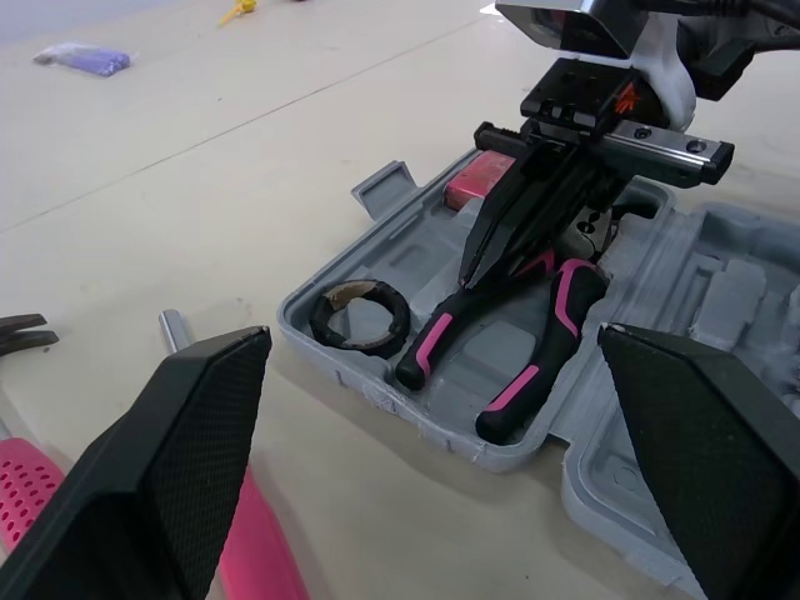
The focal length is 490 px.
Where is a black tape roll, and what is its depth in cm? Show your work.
Pixel: (379, 293)
Opposite edges: (314, 304), (409, 326)
Size in pixels = sqrt((409 - 314)**2 + (326 - 304)**2) = 98 px
Real size ~ 4.5 cm
Depth = focal length * real size / size in pixels = 490 * 4.5 / 98 = 22.5 cm
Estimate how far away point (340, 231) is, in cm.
28.4
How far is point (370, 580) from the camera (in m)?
0.151
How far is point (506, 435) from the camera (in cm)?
17.5
